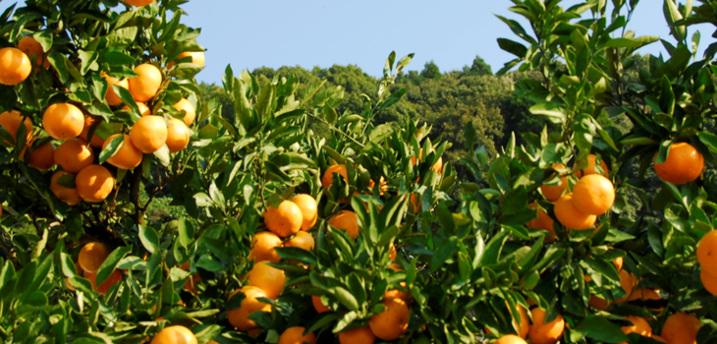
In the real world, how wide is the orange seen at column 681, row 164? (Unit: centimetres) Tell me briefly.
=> The orange seen at column 681, row 164 is approximately 7 centimetres in width.
